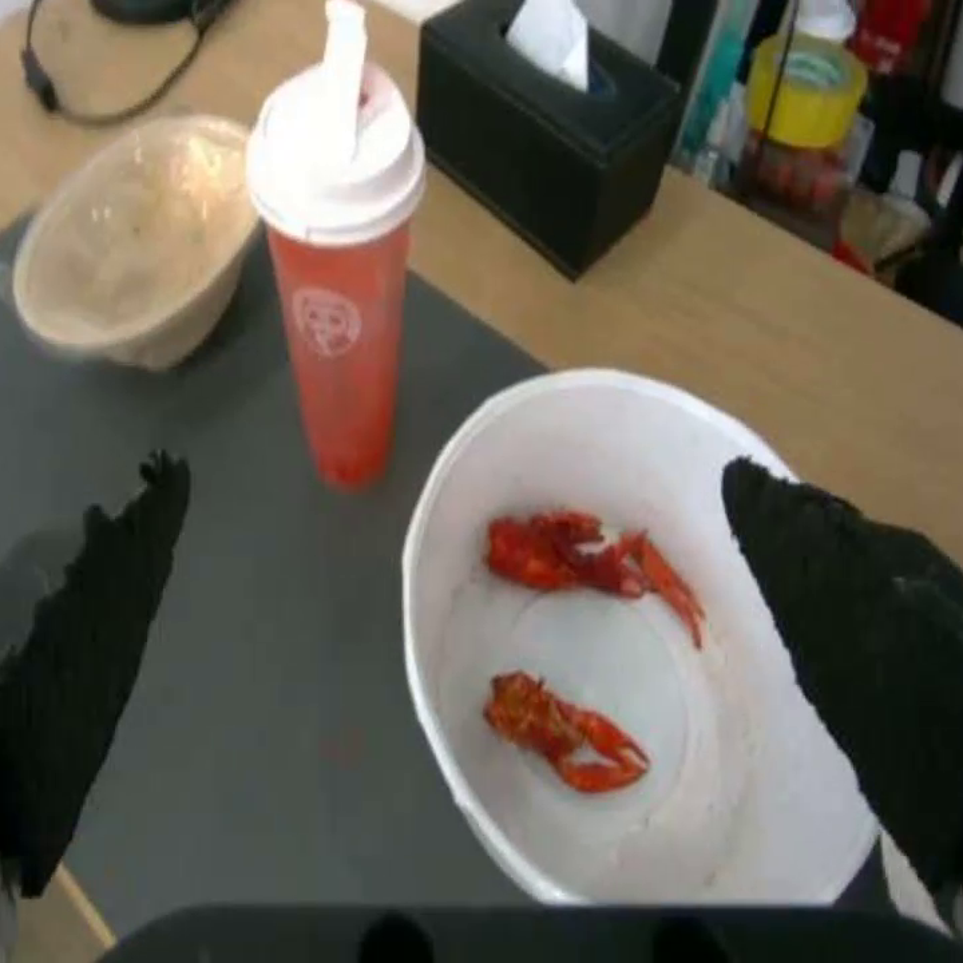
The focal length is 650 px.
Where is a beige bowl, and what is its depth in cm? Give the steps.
Location: (123, 254)
Opposite edges: (48, 200), (241, 271)
Apparent size = sqrt((241 - 48)^2 + (271 - 200)^2) = 206 px
Actual size: about 15.2 cm
Depth = focal length * actual size / apparent size = 650 * 15.2 / 206 = 48.0 cm
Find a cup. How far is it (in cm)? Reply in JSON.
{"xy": [340, 294], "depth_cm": 33.4}
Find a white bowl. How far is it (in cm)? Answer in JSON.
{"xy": [593, 455], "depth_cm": 41.4}
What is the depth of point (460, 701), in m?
0.382
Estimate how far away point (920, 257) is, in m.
1.653
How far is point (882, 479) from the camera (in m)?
0.484
